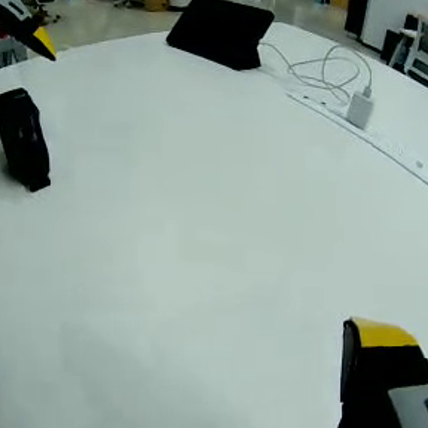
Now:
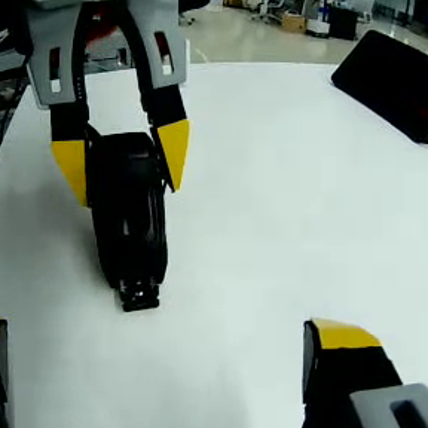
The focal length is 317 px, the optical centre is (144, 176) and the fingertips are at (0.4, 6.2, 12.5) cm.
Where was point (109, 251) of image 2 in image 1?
[12, 152]
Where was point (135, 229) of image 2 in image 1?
[26, 134]
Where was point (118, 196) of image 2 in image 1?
[12, 118]
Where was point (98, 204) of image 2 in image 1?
[2, 126]
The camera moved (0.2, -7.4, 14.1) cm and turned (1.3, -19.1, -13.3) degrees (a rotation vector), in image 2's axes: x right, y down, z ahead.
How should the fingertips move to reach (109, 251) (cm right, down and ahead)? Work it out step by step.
Match in image 1: (12, 152)
Lens distortion: large, but it mostly cancels out here
With the camera's turn undone = (12, 152) rotated by (-1.3, 19.1, 13.3) degrees = (131, 145)
Parallax in y = 145 - 251 = -106 px
Pixels from centre = 145 - 176 = -31 px
Depth = (focal length * move down - pixels from centre * move ahead) / parallax = (317 * (-7.4) - (-31) * 14.1) / (-106) = (-2345.8 - (-437.1)) / (-106) = -1908.7 / (-106) = 18.0 cm
Right of the camera ≈ -2.1 cm
Down from the camera ≈ 4.4 cm
Offset = (right, down, depth) - fingertips = (-2.1, 4.4, 18.0) - (0.4, 6.2, 12.5) = (-2.5, -1.8, 5.5) cm
If I closed now, would that point be between the fingertips? no
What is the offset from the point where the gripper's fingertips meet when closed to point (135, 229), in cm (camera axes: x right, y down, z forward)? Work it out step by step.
Match in image 1: (26, 134)
Lens distortion: too large to triangulate
Depth ≈ 17.9 cm
Right of the camera = (x - centre x) * depth / focal length = (135 - 144) * 17.9 / 317 = -0.5 cm
Down from the camera = (y - centre y) * depth / focal length = (229 - 176) * 17.9 / 317 = 3.0 cm
Offset = (right, down, depth) - fingertips = (-0.5, 3.0, 17.9) - (0.4, 6.2, 12.5) = (-0.9, -3.2, 5.4) cm
If I closed now, would that point be between the fingertips? no
